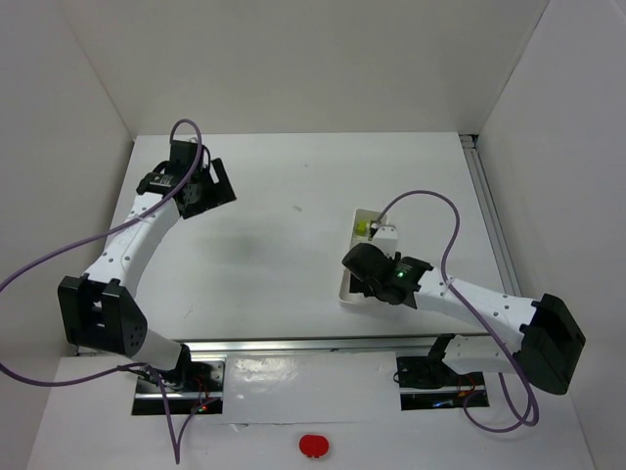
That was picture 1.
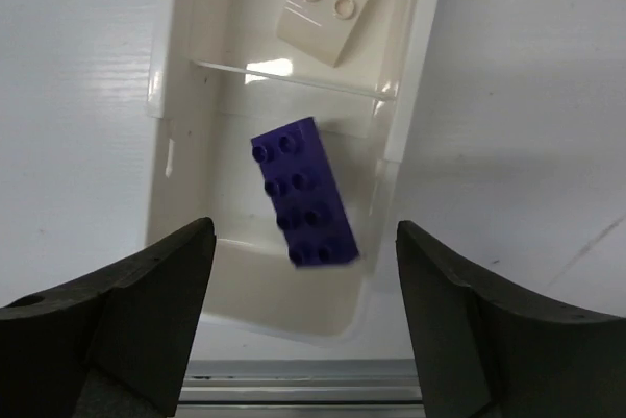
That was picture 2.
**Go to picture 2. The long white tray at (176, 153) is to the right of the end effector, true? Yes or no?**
no

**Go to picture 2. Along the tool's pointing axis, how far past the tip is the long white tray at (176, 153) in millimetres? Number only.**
41

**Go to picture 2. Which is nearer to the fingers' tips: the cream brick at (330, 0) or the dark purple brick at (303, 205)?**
dark purple brick

